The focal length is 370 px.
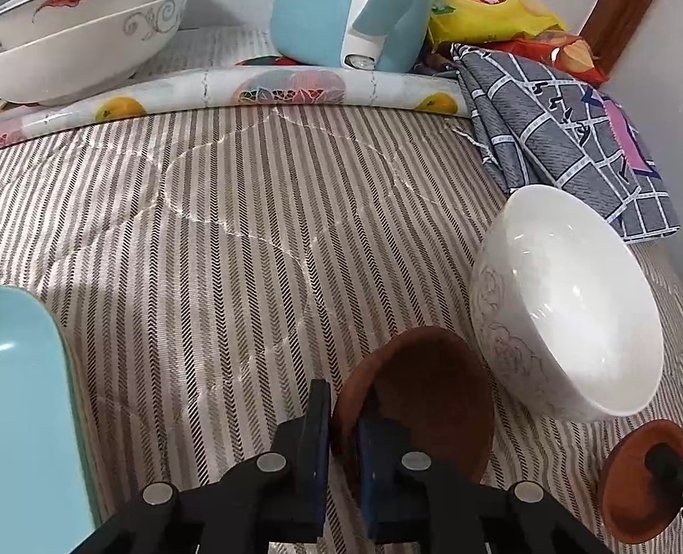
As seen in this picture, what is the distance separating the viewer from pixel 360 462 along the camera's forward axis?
83mm

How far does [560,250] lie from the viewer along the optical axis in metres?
0.181

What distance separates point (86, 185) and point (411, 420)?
8.58 inches

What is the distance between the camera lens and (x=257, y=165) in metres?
0.212

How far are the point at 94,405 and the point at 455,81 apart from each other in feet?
1.129

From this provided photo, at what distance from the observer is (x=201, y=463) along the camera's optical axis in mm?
124

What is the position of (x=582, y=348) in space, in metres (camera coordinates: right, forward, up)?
(0.140, 0.176, -0.039)

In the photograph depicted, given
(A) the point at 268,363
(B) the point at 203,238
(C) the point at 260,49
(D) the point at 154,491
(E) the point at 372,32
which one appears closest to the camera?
(D) the point at 154,491

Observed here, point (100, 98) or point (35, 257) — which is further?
point (100, 98)

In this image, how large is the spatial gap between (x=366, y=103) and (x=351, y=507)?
0.264m

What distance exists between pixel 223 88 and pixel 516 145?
217 mm

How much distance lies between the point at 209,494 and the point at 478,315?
0.127 m

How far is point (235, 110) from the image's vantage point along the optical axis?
0.236 metres

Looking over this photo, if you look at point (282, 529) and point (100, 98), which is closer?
point (282, 529)

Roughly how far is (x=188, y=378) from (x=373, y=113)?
23.2cm

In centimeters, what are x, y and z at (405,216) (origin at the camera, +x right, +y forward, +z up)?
(3.8, 21.6, 3.6)

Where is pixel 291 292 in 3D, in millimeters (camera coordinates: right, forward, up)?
(-24, 172, -7)

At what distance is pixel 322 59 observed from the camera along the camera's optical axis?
268 millimetres

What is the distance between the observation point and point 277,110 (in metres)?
0.246

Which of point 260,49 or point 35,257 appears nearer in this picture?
point 35,257

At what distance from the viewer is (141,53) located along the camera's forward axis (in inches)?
7.94

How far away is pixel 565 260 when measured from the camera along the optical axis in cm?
18.3

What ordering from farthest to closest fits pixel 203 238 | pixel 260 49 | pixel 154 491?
pixel 260 49 → pixel 203 238 → pixel 154 491
